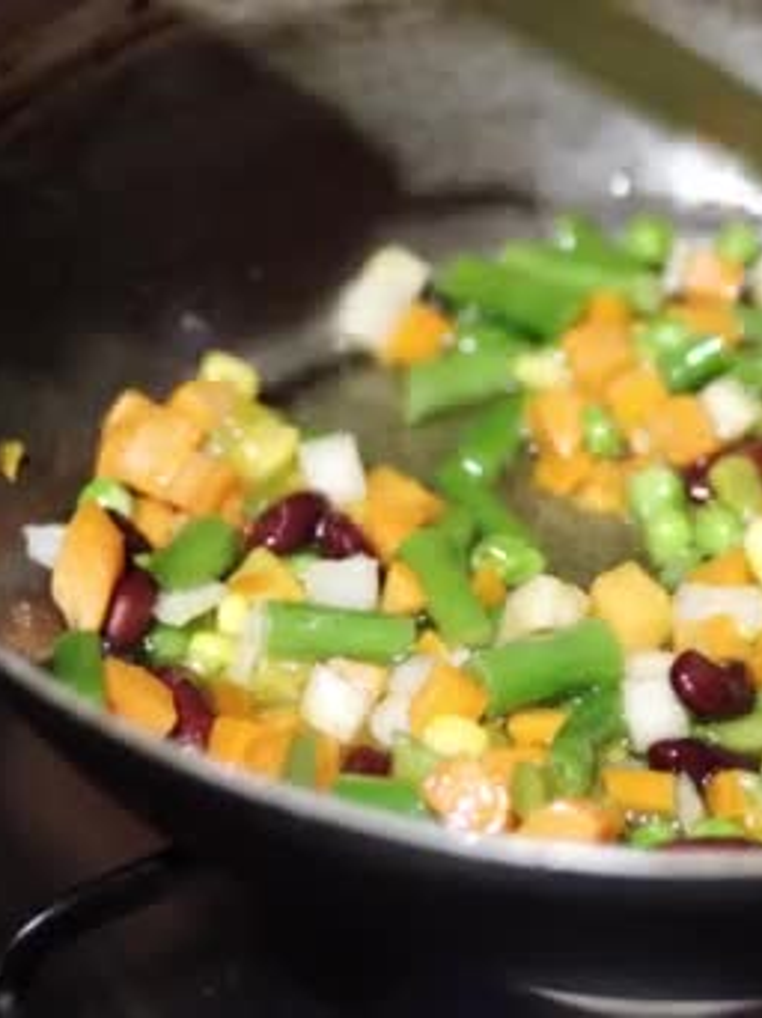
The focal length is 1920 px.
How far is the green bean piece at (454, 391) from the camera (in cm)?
34.0
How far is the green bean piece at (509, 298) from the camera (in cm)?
34.7
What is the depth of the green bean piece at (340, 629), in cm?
29.3
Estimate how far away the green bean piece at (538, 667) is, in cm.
28.5
